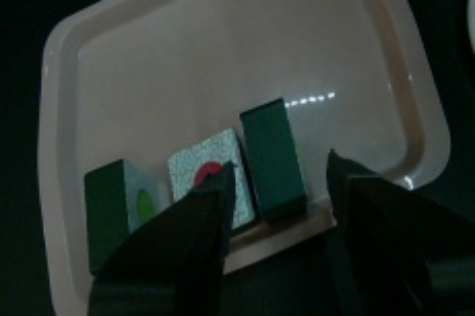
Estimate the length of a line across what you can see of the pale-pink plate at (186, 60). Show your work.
Real span ≈ 23.6 cm
Edge pixels: (40, 187), (416, 26)
Span in the image = √((416 - 40)² + (187 - 26)²) = 409 px
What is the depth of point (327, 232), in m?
0.177
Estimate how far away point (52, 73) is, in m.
0.212
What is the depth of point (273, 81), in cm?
20.6
